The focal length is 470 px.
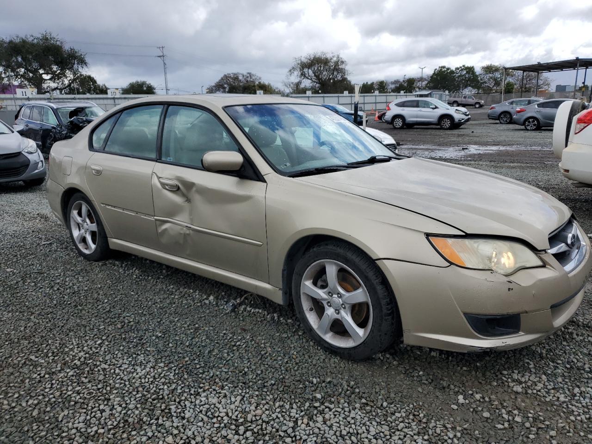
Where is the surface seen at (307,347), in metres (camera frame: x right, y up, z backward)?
(0.07, -0.78, -2.91)

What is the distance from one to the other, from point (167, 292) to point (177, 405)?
151cm

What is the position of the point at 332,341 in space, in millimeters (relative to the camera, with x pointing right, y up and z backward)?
(215, -704, -2764)

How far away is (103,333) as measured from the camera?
3.13 meters

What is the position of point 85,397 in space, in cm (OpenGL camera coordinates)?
(-111, -92, -245)

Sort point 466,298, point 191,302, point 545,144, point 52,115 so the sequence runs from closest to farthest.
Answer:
point 466,298 < point 191,302 < point 52,115 < point 545,144

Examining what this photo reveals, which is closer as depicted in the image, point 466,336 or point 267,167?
point 466,336

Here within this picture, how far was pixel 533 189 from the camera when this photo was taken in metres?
3.22

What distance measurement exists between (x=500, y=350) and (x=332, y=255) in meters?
0.99

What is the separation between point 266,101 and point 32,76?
54761 mm

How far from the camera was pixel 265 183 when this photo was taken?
294 centimetres

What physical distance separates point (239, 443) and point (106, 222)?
103 inches

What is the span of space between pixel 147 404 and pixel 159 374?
27cm

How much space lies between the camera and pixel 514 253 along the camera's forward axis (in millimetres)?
2334

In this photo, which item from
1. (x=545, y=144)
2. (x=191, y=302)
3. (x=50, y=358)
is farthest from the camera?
(x=545, y=144)

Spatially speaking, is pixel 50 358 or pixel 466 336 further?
pixel 50 358

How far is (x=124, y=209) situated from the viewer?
12.6ft

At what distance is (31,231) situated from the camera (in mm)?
5664

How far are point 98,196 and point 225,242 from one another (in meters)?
1.59

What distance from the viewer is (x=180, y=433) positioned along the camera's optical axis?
7.15 feet

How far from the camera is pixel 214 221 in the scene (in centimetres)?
315

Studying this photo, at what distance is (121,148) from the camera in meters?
3.98
